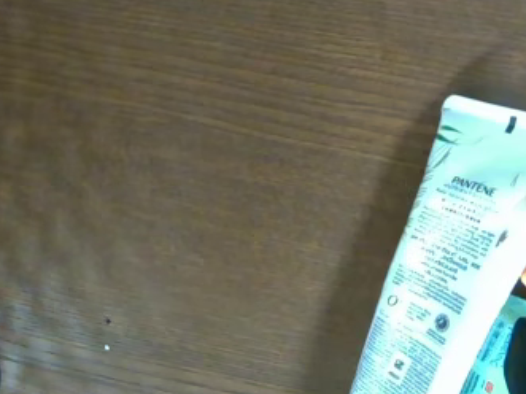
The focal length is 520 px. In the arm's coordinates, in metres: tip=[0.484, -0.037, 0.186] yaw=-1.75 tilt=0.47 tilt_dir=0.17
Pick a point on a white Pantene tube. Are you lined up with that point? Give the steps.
White Pantene tube: pixel (514, 156)
Going straight down, the gripper lands at: (314, 223)
Offset right in the picture ≈ 0.092 m
Offset up in the picture ≈ 0.038 m
Picture right, in the arm's axes = (cos(yaw), sin(yaw)) = (cos(-1.75), sin(-1.75)) = (-0.178, -0.984)
Picture up, in the arm's axes = (-sin(yaw), cos(yaw)) = (0.984, -0.178)
Move = offset right × picture right + offset up × picture up = 0.092 × (-0.178, -0.984) + 0.038 × (0.984, -0.178) = (0.021, -0.097) m
Target = tip + move = (0.484, -0.037) + (0.021, -0.097) = (0.505, -0.134) m
Distance to move = √(0.021² + (-0.097)²) = 0.099 m
Lined up (within 0.02 m)? 0.099 ≥ 0.02, so no
